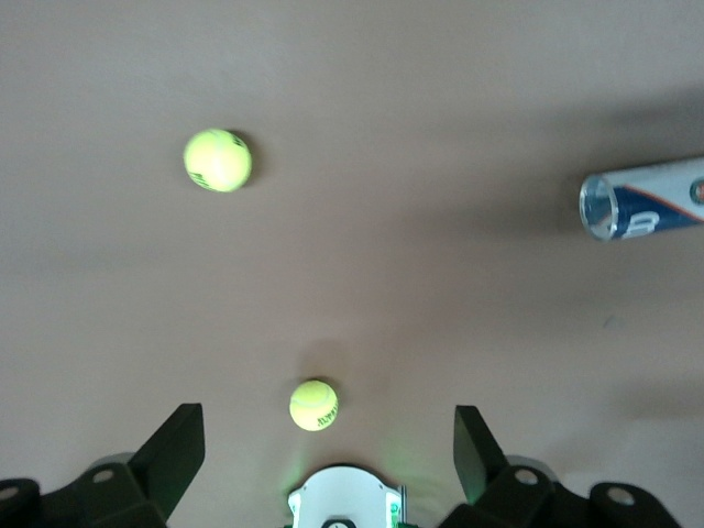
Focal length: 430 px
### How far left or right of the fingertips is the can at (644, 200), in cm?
About 31.7 centimeters to the right.

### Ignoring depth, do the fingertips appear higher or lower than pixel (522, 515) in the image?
The fingertips are higher in the image.

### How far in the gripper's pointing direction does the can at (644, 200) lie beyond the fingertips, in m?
0.296 meters more.

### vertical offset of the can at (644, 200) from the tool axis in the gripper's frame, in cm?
Move the gripper 10.9 centimeters up.

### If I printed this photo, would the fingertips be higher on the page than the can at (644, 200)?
No.

